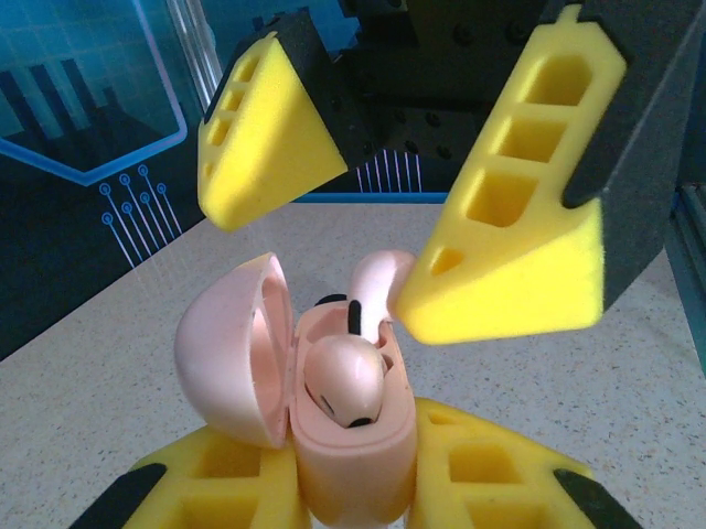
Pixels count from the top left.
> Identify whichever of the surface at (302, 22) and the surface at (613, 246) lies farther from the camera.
the surface at (302, 22)
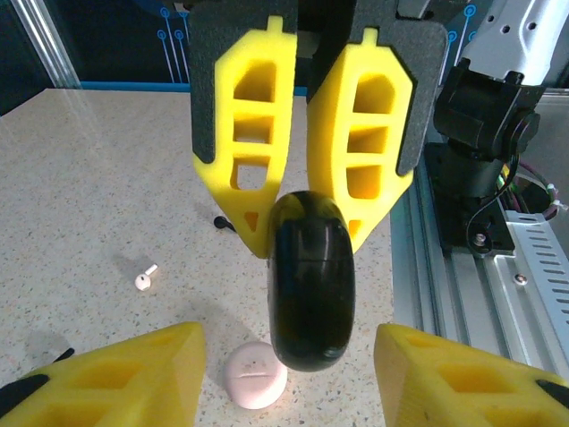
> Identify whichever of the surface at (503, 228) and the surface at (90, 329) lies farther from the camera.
the surface at (503, 228)
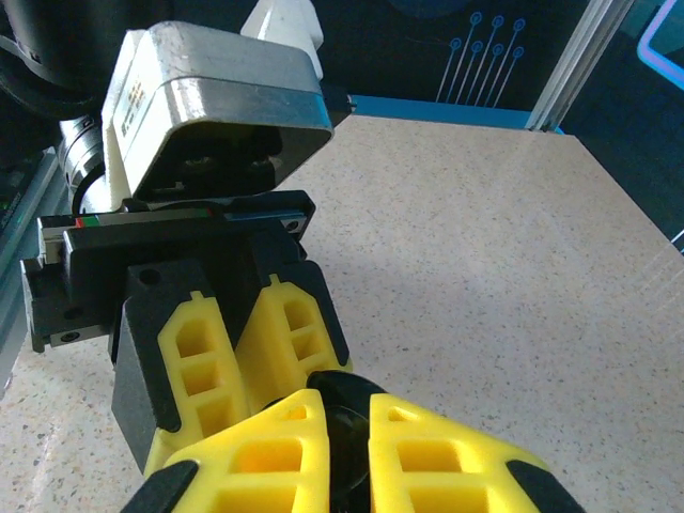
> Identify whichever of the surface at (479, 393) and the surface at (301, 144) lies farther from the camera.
the surface at (479, 393)
